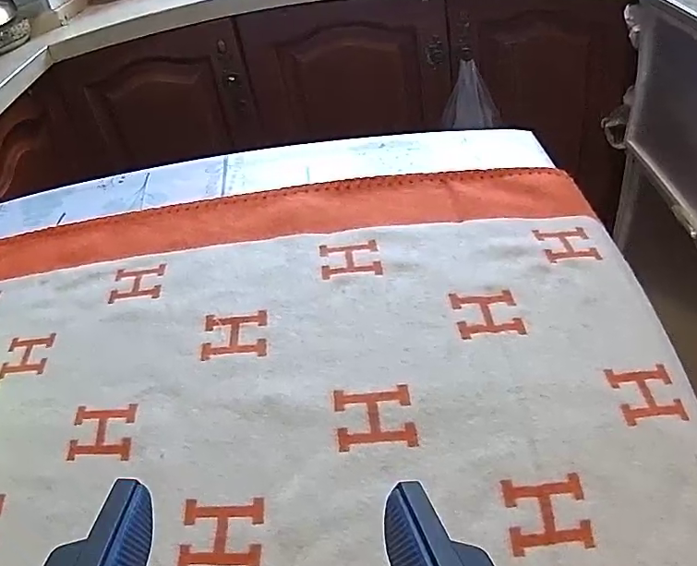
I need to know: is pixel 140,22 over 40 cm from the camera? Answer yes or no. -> Yes.
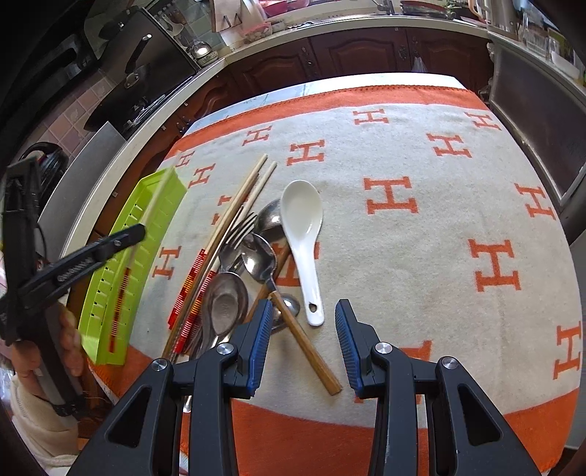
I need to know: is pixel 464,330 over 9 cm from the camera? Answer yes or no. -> Yes.
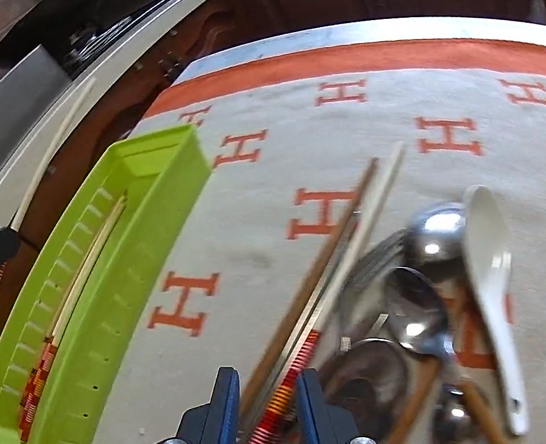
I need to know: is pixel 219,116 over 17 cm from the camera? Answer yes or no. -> Yes.
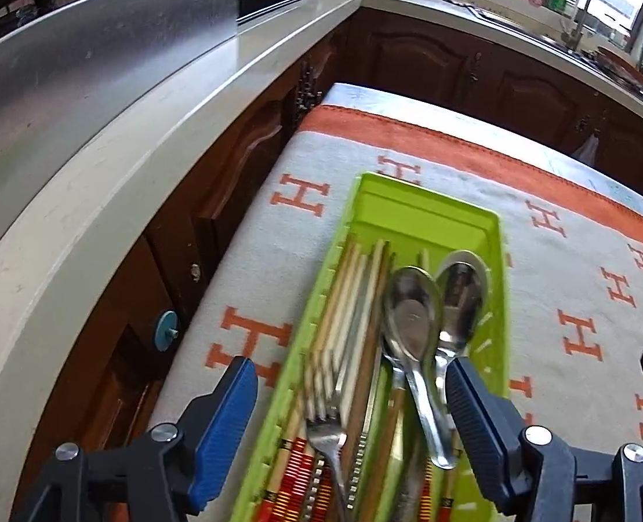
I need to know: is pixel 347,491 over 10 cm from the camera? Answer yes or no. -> Yes.
